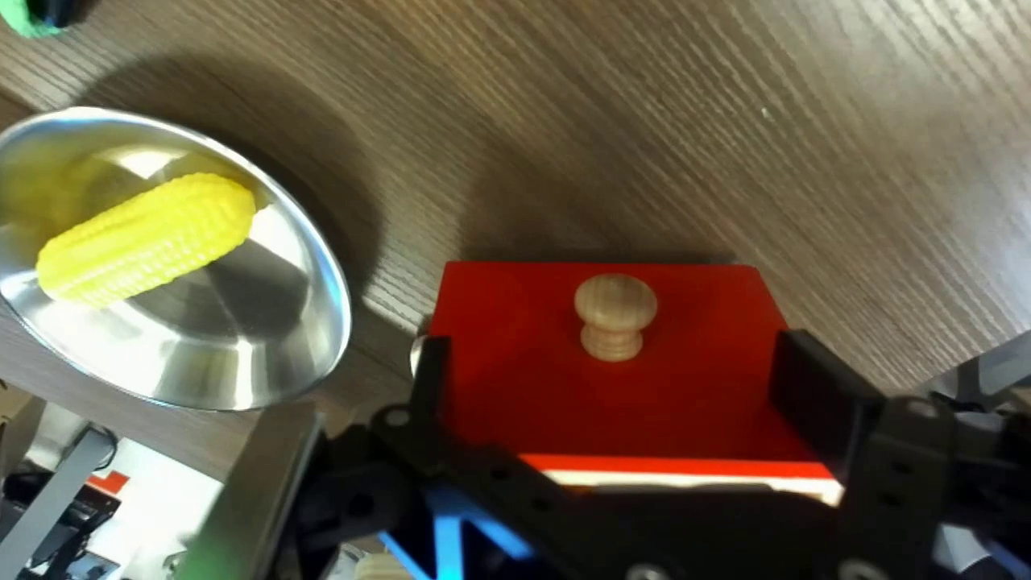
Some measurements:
Question: To get rid of the yellow corn cob with a single half-width crop, which side should I cut away, left or right?
Answer: left

Question: Which side of the turned wooden knob, left or right from the camera's view, can a gripper come in from sideways with no risk of bumping the yellow corn cob?
Answer: right

